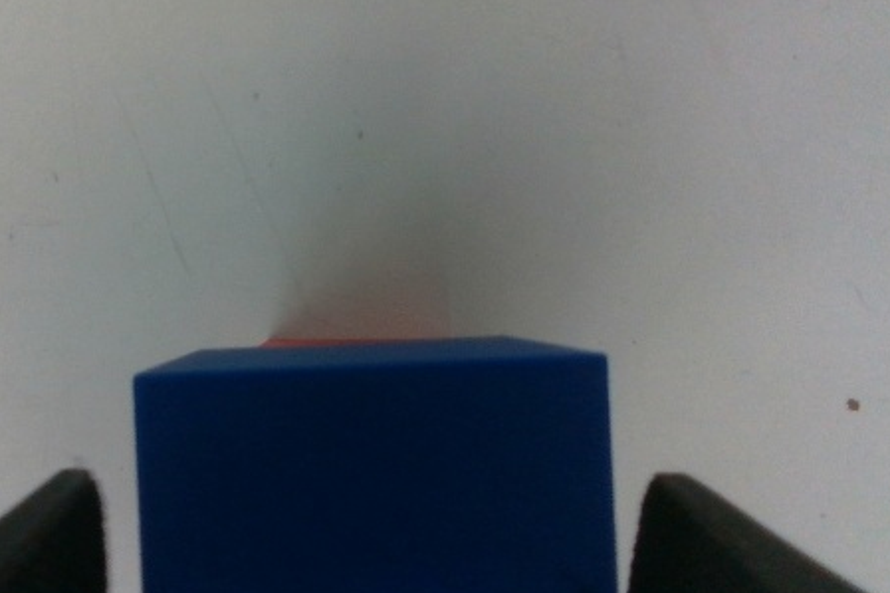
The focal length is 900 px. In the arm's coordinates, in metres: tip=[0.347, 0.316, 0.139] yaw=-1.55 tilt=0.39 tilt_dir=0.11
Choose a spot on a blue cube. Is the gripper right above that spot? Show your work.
Blue cube: at (373, 498)
Going straight down, the gripper lands at: (362, 533)
Gap right in the picture ≈ 0.002 m
Gap up in the picture ≈ 0.005 m
Picture right, in the arm's axes = (cos(yaw), sin(yaw)) = (cos(-1.55), sin(-1.55)) = (0.021, -1.000)
Picture up, in the arm's axes = (-sin(yaw), cos(yaw)) = (1.000, 0.021)
Move = gap right × picture right + gap up × picture up = 0.002 × (0.021, -1.000) + 0.005 × (1.000, 0.021) = (0.005, -0.002) m
Target = tip + move = (0.347, 0.316) + (0.005, -0.002) = (0.352, 0.314) m
Distance to move = √(0.005² + (-0.002)²) = 0.005 m
Lined up (within 0.02 m)? 0.005 < 0.02, so yes
